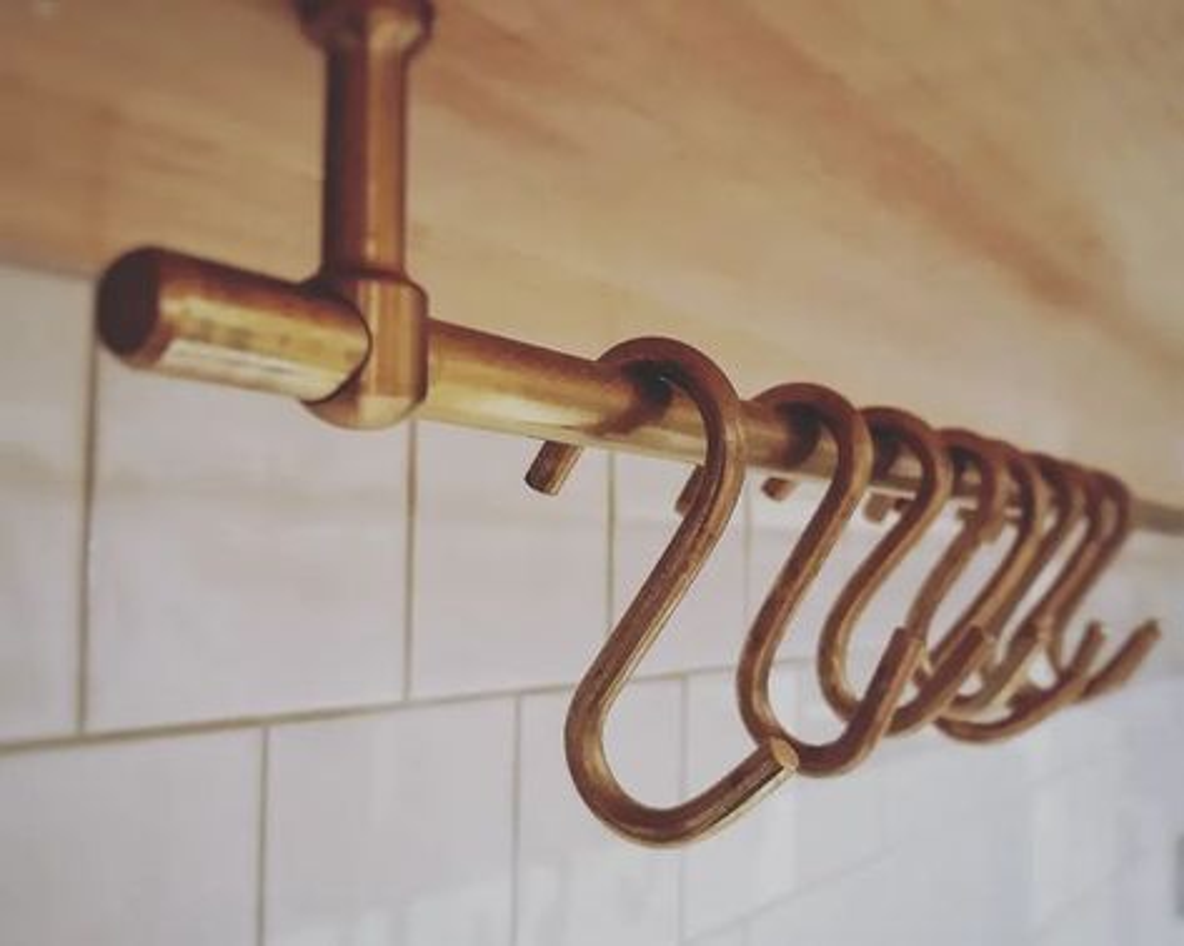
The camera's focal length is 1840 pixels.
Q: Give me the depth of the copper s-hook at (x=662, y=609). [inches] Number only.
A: 11.6
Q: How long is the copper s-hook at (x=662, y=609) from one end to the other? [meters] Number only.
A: 0.080
